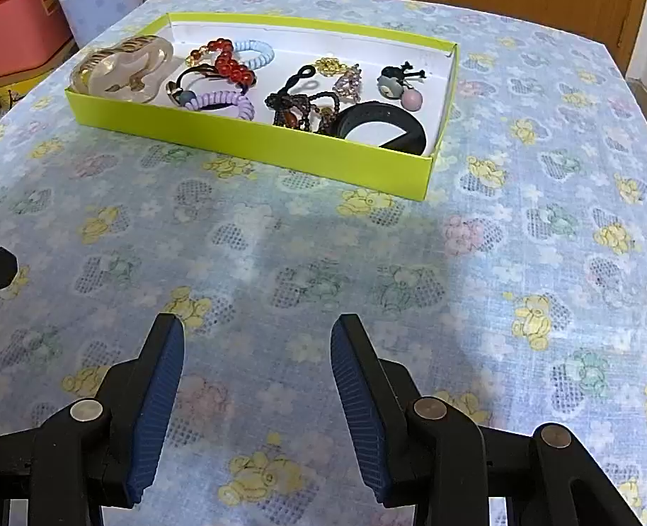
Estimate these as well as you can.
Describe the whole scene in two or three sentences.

A shallow box with a yellow-green rim and white interior sits on a table covered by a pale blue cloth with teddy bear and heart prints. It holds assorted hair ties, beaded bands and a clear claw-type hair clip. Two black gripper fingers with ridged blue-tinted pads are at the bottom of the view, and part of a reddish-pink object is at the upper left.

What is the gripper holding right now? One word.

Nothing

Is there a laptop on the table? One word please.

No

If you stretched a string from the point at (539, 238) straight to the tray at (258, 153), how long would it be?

17.7 centimetres

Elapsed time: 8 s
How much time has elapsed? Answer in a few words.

8 seconds

